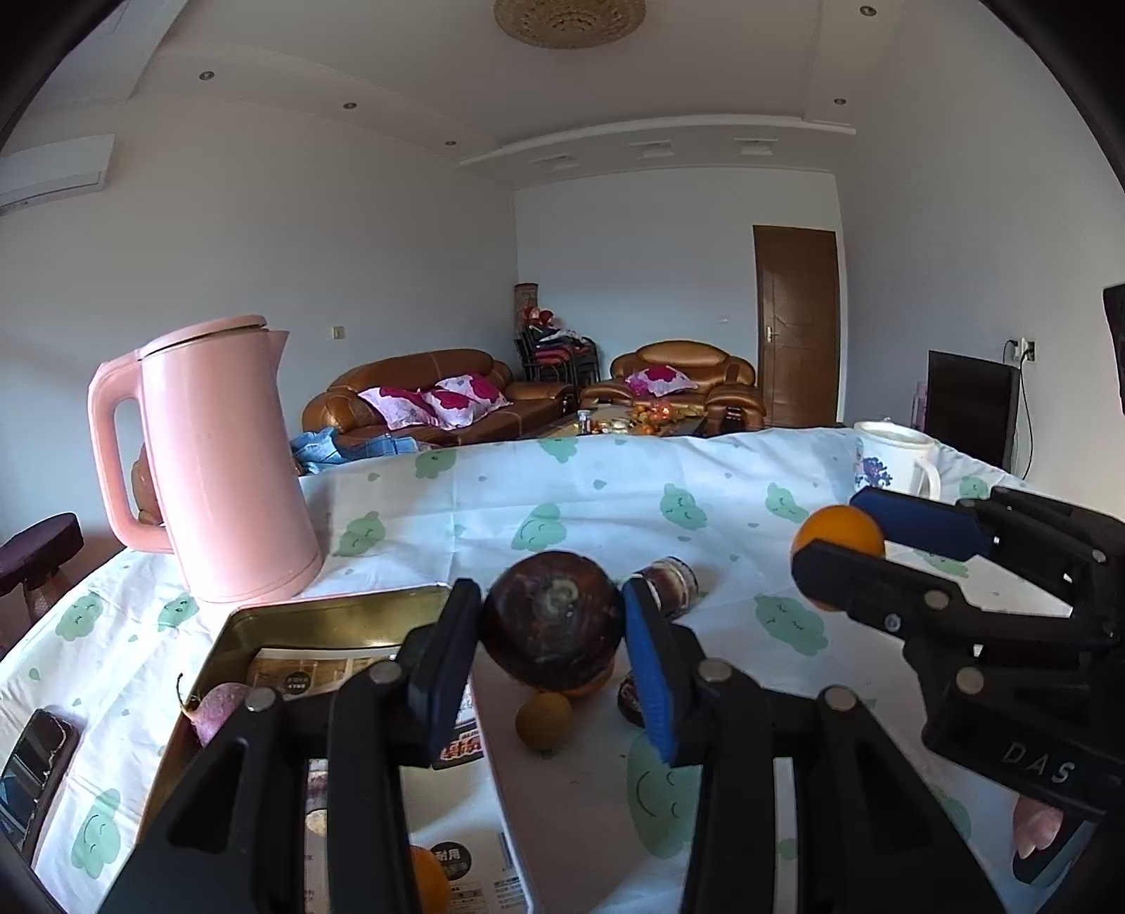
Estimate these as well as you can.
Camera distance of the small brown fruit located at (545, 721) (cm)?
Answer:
17.4 centimeters.
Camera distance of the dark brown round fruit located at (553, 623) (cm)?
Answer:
10.7 centimeters.
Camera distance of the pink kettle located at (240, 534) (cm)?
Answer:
26.7 centimeters.
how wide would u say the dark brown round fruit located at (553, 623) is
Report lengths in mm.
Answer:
37 millimeters.
